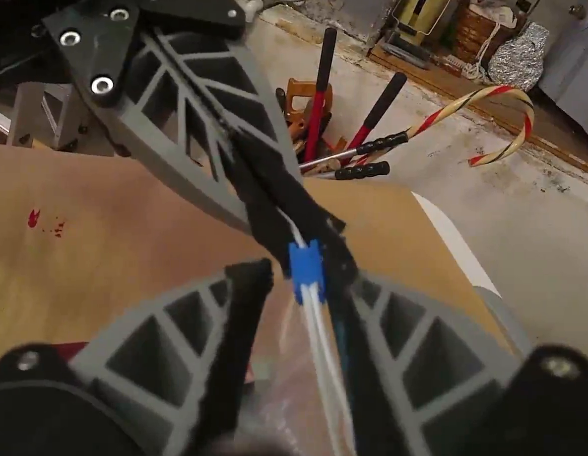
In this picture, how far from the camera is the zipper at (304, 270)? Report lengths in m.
0.118
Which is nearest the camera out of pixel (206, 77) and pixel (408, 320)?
pixel (408, 320)
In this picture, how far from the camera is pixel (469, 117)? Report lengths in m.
1.182
